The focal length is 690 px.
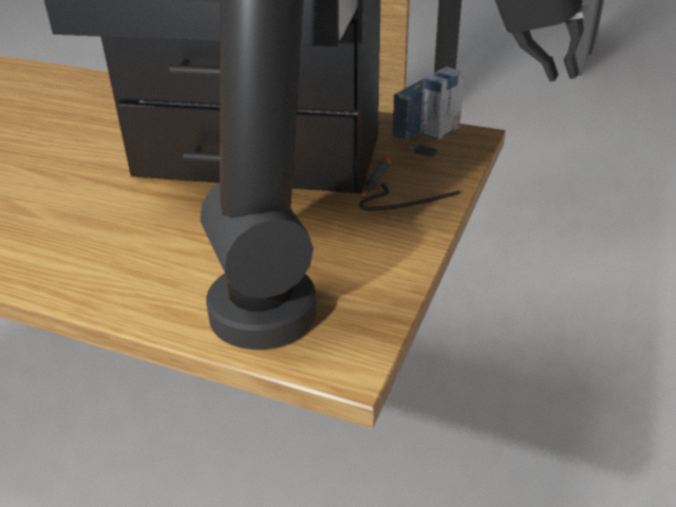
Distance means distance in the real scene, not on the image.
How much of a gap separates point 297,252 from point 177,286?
208 mm

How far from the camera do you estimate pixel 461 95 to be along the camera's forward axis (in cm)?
113.7

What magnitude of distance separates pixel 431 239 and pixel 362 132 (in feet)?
0.585

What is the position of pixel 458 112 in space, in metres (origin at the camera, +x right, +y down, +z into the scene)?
(0.201, -0.234, 1.153)

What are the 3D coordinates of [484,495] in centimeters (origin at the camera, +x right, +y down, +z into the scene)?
(29.7, 49.2, 140.8)

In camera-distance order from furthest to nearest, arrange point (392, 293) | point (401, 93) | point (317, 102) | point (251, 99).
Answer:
point (401, 93) → point (317, 102) → point (392, 293) → point (251, 99)

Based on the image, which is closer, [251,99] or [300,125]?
[251,99]

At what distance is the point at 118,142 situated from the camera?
3.768 ft

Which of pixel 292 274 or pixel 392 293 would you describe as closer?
pixel 292 274

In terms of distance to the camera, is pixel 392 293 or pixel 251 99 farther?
pixel 392 293

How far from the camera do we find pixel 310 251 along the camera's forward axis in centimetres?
69.4

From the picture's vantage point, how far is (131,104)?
3.182 feet

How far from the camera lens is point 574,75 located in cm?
75.3

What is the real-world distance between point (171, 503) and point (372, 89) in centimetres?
92.7

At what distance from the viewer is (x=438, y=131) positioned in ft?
3.697

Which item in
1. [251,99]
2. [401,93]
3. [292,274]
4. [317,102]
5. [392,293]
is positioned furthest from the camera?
[401,93]

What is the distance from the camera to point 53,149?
1.130m

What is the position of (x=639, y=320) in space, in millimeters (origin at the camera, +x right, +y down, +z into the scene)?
(799, 178, 1840)

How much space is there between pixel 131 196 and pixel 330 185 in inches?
11.32

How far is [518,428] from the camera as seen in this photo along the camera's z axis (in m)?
1.549

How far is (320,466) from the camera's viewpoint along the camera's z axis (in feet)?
4.835

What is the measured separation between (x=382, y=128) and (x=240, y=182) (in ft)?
1.875

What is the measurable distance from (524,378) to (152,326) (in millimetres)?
1139
